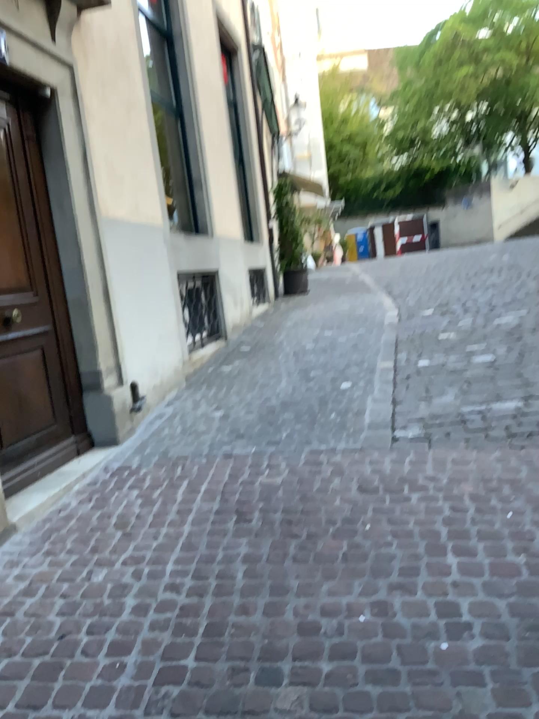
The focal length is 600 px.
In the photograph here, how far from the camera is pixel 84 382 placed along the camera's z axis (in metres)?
3.99

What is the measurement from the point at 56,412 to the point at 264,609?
217cm

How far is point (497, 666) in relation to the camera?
168 cm

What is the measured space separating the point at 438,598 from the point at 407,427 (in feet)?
5.53

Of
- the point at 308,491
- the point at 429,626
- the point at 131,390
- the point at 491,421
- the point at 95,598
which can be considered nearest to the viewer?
the point at 429,626

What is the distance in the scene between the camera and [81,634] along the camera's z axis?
2.06 metres

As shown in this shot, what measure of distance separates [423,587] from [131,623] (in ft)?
3.36

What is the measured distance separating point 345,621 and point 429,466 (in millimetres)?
1244

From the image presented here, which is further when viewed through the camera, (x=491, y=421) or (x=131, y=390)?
(x=131, y=390)

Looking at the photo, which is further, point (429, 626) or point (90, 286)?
point (90, 286)

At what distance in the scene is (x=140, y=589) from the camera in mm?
2291

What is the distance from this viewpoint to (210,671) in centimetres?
180

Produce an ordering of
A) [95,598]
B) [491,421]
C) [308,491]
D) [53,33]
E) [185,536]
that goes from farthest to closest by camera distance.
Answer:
1. [53,33]
2. [491,421]
3. [308,491]
4. [185,536]
5. [95,598]

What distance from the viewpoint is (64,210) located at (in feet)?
12.7

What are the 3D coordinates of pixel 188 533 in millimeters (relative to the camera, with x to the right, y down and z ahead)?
(-359, 815, 2689)

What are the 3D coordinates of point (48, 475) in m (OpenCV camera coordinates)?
(-1.26, 0.70, 3.44)

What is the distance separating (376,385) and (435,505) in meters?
2.01

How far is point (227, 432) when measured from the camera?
3.99 m

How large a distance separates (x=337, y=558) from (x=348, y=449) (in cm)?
115

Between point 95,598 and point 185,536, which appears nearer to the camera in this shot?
point 95,598

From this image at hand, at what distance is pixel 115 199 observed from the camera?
440 centimetres

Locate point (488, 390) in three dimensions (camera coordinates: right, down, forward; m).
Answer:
(1.48, 0.26, 4.04)

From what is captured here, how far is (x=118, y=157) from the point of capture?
14.6 feet
